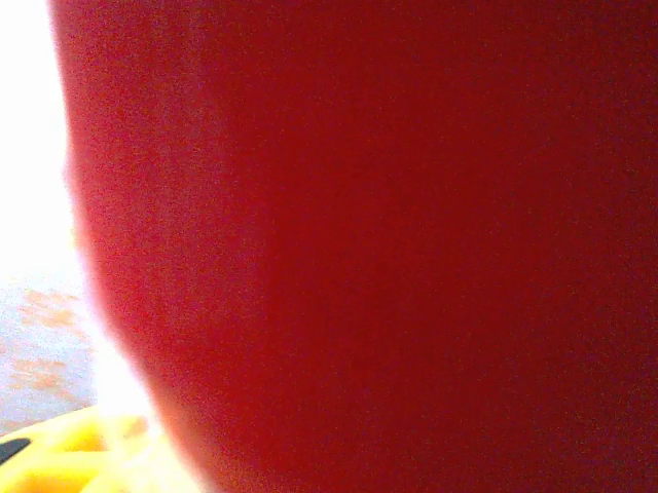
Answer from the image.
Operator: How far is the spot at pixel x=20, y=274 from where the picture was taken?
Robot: About 14.5 in.
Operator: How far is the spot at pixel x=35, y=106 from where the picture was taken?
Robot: About 12.0 in.
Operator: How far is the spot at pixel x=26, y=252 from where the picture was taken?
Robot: About 14.2 in.
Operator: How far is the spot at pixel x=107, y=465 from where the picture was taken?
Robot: About 2.4 in.
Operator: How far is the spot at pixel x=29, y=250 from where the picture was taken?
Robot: About 14.1 in.
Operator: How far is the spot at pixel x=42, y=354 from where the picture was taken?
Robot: About 16.4 in.
